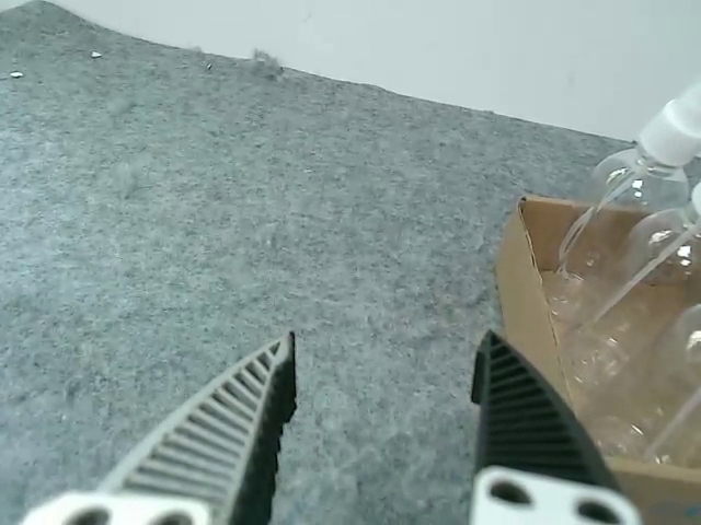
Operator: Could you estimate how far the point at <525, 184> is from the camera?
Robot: 301 millimetres, roughly.
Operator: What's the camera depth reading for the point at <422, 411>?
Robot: That's 207 millimetres.
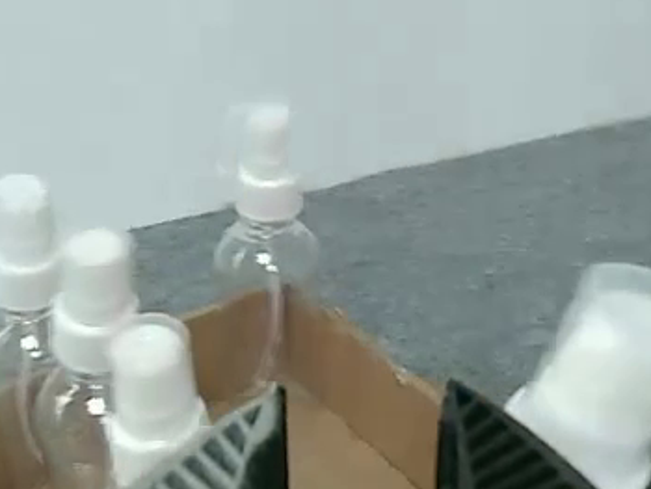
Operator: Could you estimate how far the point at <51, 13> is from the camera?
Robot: 439 millimetres, roughly.
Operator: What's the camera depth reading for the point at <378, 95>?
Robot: That's 550 millimetres.
